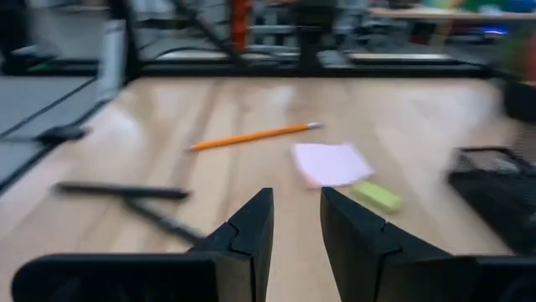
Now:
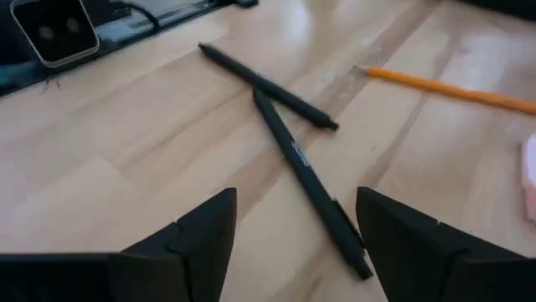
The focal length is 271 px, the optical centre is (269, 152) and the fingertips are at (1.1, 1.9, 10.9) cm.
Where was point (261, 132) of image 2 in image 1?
[142, 223]
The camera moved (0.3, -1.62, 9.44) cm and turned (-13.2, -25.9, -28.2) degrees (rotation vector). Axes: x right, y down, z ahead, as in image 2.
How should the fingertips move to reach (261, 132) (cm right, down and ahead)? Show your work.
In image 1: (142, 223)
Lens distortion: small
Corrected for the turn = (142, 223) rotated by (13.2, 25.9, 28.2) degrees = (268, 124)
Disparity in y = 124 - 132 = -8 px, too small to triangulate
Estimated depth ≈ 18.2 cm
Right of the camera = (x - centre x) × depth / focal length = (261 - 269) × 18.2 / 271 = -0.5 cm
Down from the camera = (y - centre y) × depth / focal length = (132 - 152) × 18.2 / 271 = -1.3 cm
Offset = (right, down, depth) - fingertips = (-0.5, -1.3, 18.2) - (1.1, 1.9, 10.9) = (-1.6, -3.2, 7.3) cm
Would closing now pinch that exact spot? no
